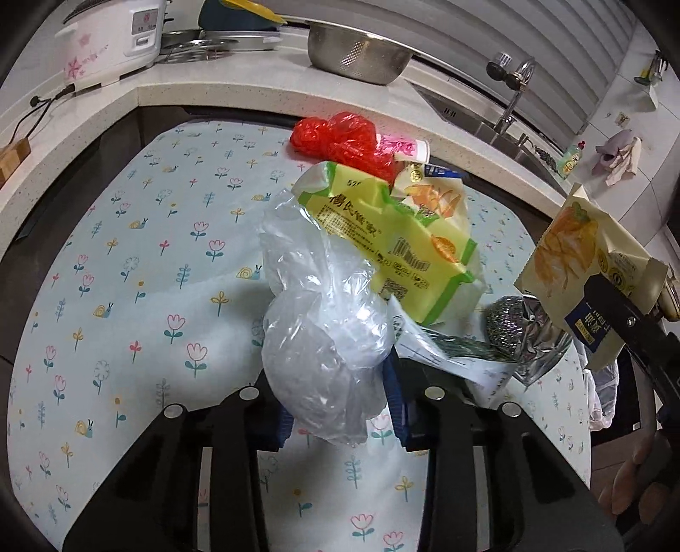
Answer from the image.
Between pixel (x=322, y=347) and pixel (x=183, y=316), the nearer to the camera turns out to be pixel (x=322, y=347).
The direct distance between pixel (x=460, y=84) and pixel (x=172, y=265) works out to one hundred five centimetres.
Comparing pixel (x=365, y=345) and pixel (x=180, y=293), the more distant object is pixel (x=180, y=293).
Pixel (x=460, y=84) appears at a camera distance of seventy-one centimetres.
